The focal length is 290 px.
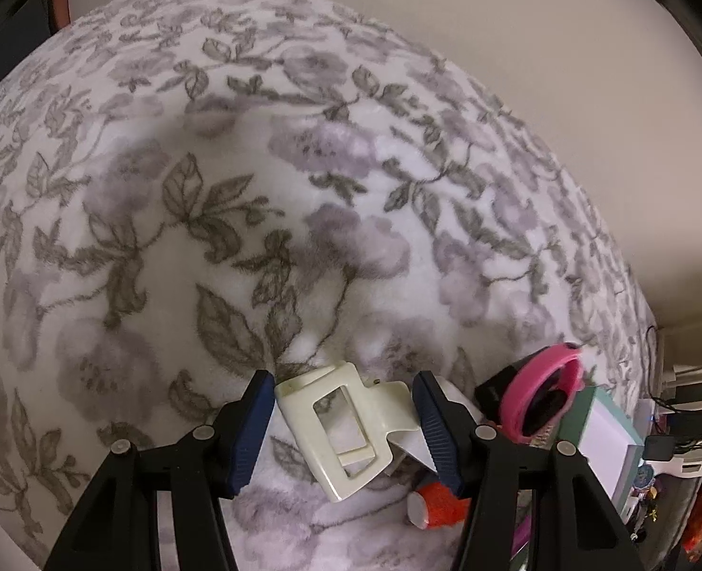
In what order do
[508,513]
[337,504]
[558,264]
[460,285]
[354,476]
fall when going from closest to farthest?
[508,513] → [354,476] → [337,504] → [460,285] → [558,264]

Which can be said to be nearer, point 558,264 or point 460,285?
point 460,285

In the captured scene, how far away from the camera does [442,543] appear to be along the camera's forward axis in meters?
0.139

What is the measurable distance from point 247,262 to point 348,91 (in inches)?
6.88

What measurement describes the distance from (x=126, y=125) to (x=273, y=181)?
131 mm

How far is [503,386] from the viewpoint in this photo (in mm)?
153

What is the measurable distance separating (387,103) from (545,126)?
266mm

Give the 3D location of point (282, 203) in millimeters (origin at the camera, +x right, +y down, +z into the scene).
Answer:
(-40, -49, 165)

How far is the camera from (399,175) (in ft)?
0.650

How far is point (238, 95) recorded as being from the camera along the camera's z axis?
0.178 m

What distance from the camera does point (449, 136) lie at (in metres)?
0.233

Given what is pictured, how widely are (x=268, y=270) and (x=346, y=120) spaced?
13.4 centimetres

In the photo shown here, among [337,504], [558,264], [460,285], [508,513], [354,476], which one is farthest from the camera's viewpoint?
[558,264]

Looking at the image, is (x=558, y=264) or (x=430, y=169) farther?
(x=558, y=264)

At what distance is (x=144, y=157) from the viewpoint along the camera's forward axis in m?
0.143

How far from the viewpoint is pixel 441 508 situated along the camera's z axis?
0.356 ft

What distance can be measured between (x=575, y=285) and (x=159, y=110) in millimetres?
412

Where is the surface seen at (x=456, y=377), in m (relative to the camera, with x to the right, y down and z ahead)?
(0.068, 0.058, 0.172)

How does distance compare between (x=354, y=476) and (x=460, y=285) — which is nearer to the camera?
(x=354, y=476)

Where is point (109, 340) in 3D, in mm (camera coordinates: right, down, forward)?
(-128, 27, 113)

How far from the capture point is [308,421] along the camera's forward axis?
96mm

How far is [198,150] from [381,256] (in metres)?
0.137

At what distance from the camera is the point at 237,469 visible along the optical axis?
2.62 inches
